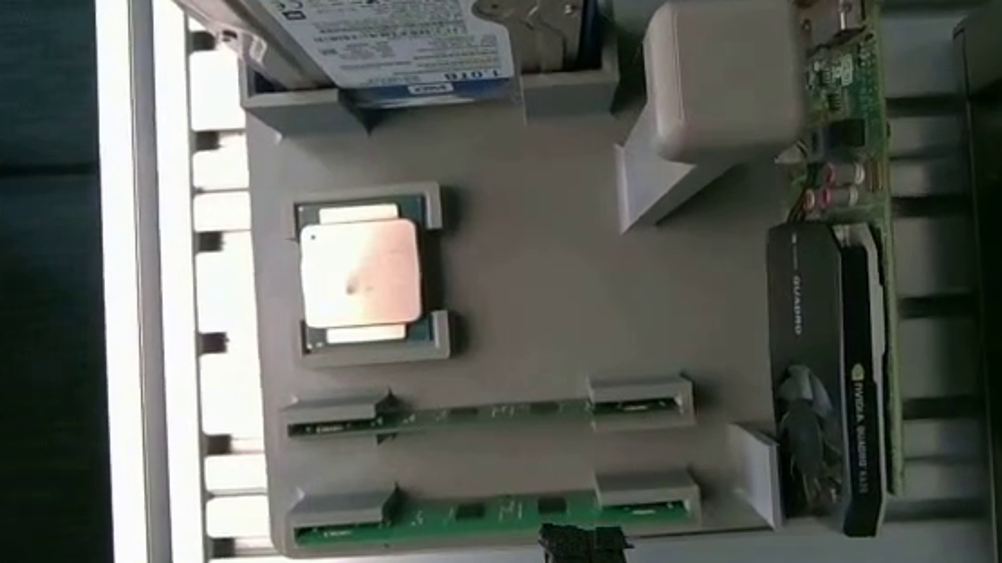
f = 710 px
**Find a grey parts holder and give the pixel. If something is missing from the image, reply 'null'.**
(515, 291)

**What is the depth value of the CPU chip? (Unit: cm)
If something is missing from the image, reply 'null'.**
25.6 cm

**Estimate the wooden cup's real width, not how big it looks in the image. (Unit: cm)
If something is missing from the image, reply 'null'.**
null

**Locate the graphics card and estimate the distance from the camera (cm). If something is missing from the image, reply 'null'.**
(835, 363), 20.0 cm

